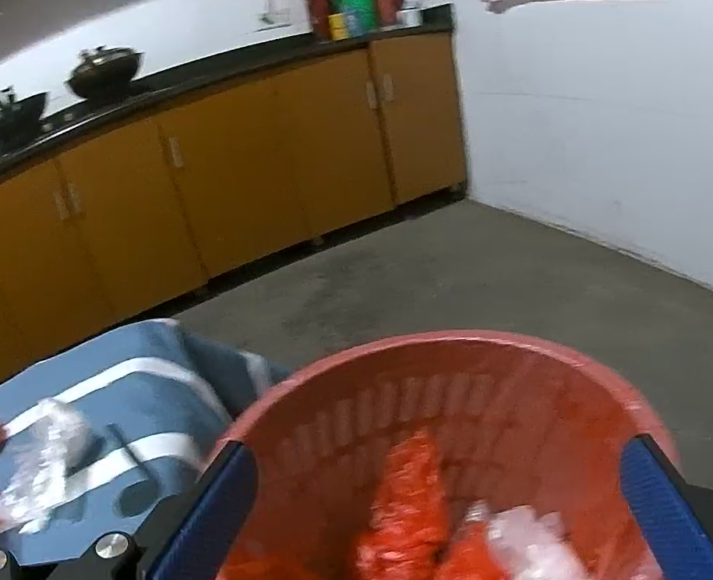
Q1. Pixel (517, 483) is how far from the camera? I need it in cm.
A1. The z-distance from the camera to pixel (517, 483) is 37.4 cm.

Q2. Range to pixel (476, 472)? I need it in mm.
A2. From where the picture was taken, pixel (476, 472) is about 394 mm away.

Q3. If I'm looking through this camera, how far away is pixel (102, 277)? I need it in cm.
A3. Relative to the camera, pixel (102, 277) sits at a depth of 153.1 cm.

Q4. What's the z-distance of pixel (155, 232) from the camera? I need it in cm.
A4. From the lens, pixel (155, 232) is about 156.8 cm away.

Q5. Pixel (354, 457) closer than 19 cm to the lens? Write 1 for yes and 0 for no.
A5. 0

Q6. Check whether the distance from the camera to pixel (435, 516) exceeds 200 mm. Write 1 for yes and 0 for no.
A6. 1

